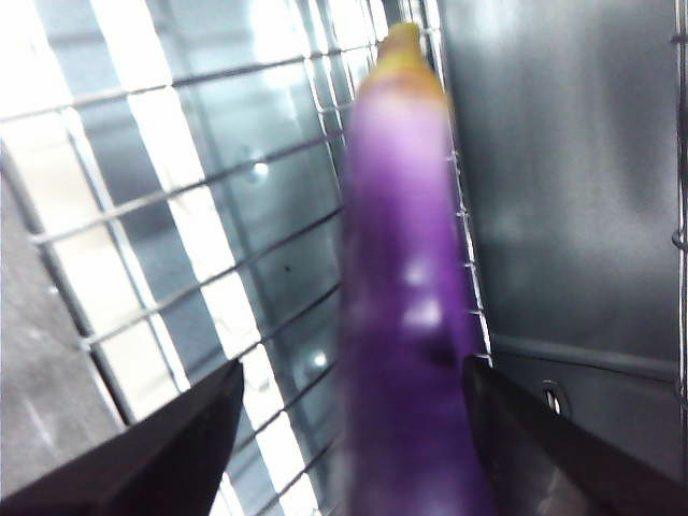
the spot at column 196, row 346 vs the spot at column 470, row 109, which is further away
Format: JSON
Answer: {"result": "spot at column 470, row 109"}
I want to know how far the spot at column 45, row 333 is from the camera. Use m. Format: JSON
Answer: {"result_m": 0.163}
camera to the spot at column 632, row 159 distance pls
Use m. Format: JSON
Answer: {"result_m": 0.219}
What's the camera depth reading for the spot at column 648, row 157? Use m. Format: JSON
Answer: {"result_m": 0.216}
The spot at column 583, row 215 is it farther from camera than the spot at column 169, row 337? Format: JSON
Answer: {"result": true}
